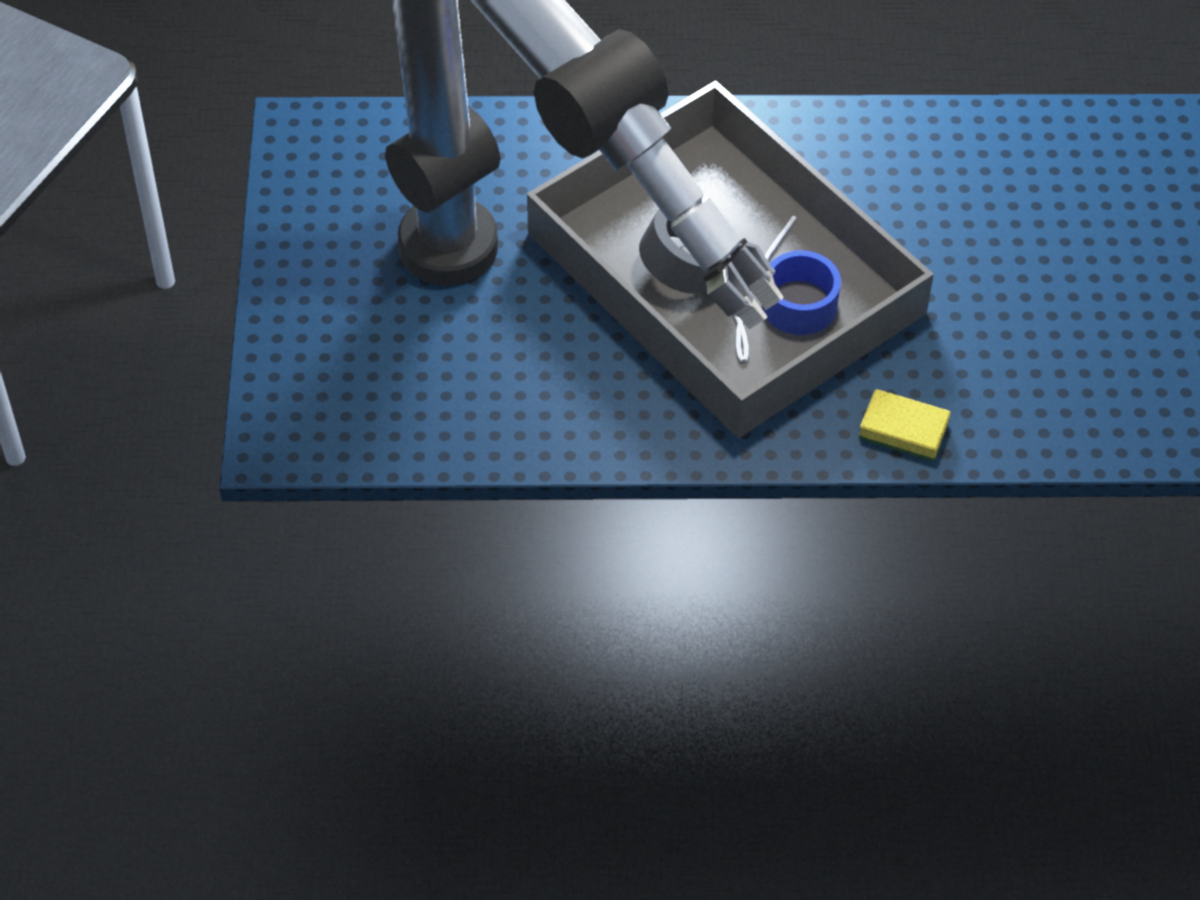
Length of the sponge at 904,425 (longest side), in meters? about 0.09 m
